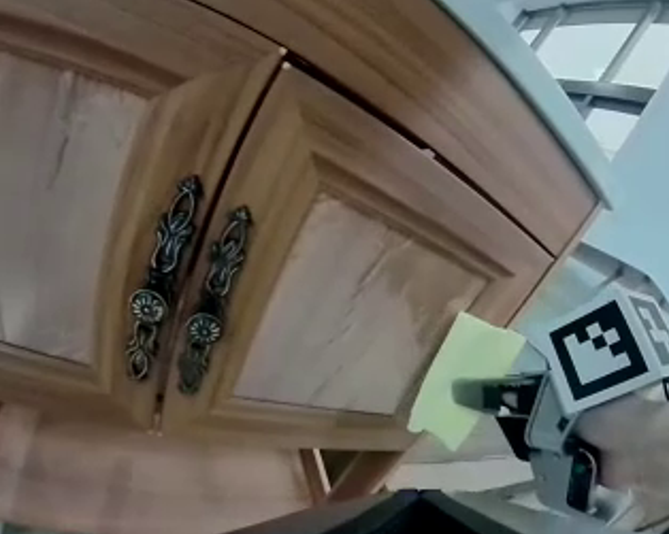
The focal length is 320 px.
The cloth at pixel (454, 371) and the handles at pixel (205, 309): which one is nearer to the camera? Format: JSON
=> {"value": "handles"}
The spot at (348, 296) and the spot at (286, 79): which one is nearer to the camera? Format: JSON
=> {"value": "spot at (286, 79)"}
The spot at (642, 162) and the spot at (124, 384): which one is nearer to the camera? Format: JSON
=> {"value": "spot at (124, 384)"}
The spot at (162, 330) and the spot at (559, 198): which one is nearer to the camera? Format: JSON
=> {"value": "spot at (162, 330)"}
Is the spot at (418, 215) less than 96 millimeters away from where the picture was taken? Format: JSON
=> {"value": false}
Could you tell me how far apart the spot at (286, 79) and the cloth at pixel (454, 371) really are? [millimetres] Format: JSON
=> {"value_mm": 273}
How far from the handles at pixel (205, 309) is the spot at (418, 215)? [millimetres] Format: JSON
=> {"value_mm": 152}
